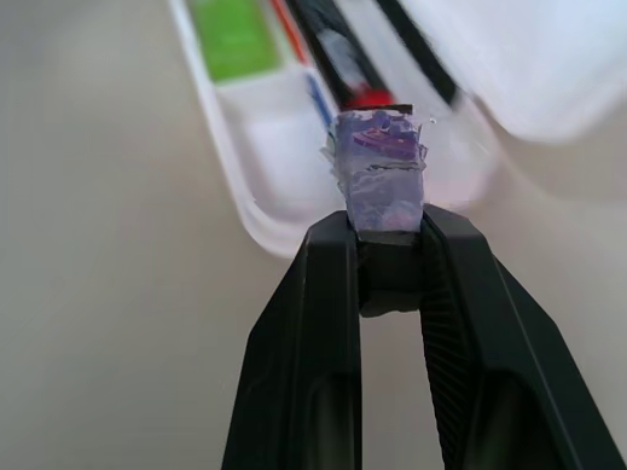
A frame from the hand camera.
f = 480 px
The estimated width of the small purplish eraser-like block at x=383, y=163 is 0.02 m.
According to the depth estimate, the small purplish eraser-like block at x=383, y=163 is 0.09 m from the camera.
